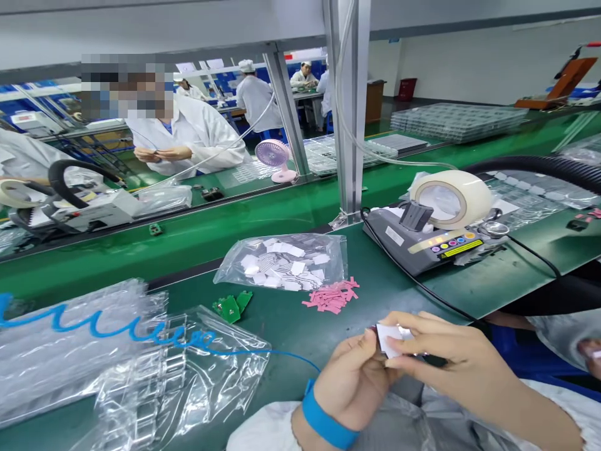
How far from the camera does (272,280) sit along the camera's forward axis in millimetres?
442

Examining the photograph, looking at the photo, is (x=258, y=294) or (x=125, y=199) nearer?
(x=258, y=294)

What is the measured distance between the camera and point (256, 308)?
410mm

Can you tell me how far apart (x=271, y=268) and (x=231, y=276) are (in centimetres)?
9.6

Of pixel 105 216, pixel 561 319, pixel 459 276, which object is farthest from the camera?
pixel 105 216

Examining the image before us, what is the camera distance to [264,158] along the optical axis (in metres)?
0.734

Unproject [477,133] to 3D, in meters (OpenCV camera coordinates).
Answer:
(0.813, -0.561, 0.818)

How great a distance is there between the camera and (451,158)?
35.51 inches

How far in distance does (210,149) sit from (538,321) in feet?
4.816

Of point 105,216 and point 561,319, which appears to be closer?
point 561,319

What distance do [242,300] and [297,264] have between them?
5.66 inches

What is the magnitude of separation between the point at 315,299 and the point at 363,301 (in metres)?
0.095

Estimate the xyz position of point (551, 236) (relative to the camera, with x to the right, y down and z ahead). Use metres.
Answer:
(0.602, 0.037, 0.405)

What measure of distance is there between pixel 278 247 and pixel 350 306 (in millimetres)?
228

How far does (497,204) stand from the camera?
15.02 inches

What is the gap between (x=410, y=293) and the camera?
1.225 ft

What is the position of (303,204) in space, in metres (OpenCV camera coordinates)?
(0.017, -0.125, 0.903)

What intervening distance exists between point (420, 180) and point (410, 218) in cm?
8.7

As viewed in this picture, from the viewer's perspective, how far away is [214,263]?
54.0 centimetres

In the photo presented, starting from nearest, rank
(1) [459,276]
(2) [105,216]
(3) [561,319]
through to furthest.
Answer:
1. (1) [459,276]
2. (3) [561,319]
3. (2) [105,216]

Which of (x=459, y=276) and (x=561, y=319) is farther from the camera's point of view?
(x=561, y=319)

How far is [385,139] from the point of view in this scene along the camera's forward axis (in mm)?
984

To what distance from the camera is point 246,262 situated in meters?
0.494
